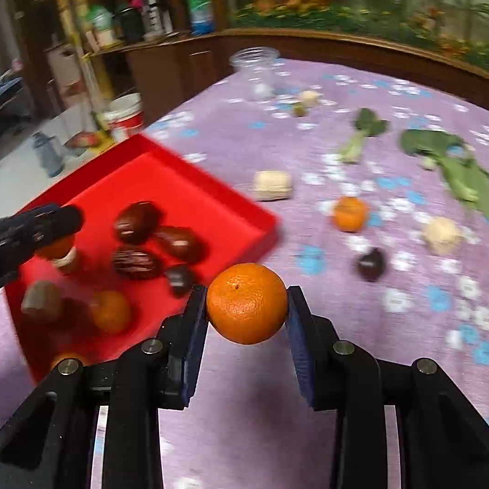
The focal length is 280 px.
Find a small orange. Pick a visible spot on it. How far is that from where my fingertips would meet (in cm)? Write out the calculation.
Where the fingertips would meet: at (246, 297), depth ≈ 12.9 cm
Small orange: at (348, 214), depth ≈ 23.8 cm
Forward = object depth − fingertip depth = 23.8 − 12.9 = 10.9 cm
Right of the fingertips ≈ 9.2 cm
Down from the fingertips ≈ -4.1 cm
Distance = √(forward² + right² + down²) = √(10.9² + 9.2² + (-4.1)²) = 14.8 cm
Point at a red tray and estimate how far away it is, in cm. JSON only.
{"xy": [136, 170], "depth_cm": 33.6}
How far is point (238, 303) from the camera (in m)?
0.10
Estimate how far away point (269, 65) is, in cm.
42.5
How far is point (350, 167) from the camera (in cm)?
31.6
